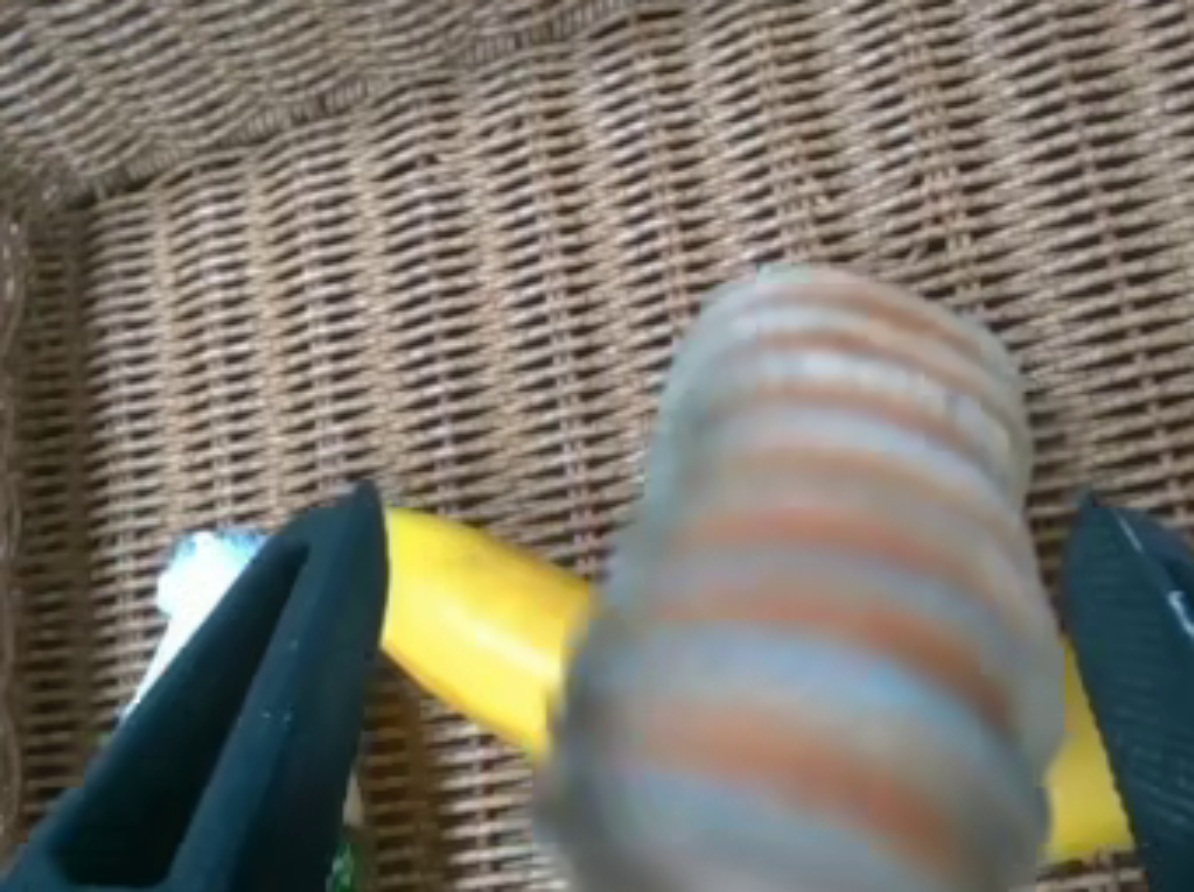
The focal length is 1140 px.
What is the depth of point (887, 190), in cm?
24.5
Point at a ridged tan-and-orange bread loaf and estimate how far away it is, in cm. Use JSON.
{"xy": [803, 648], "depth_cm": 14.5}
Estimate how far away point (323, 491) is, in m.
0.266
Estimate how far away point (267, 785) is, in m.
0.089
